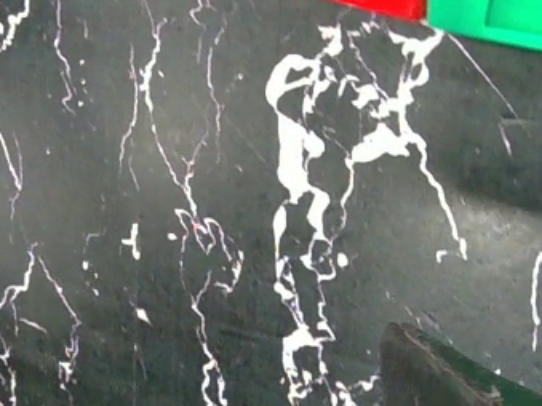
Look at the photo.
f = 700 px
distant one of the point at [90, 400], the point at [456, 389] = The point at [90, 400].
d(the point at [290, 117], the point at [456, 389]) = 15.8 cm.
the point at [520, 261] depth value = 23.1 cm.
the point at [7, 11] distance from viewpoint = 28.5 cm.
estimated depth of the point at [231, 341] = 28.7 cm.
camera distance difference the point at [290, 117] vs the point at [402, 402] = 11.7 cm.
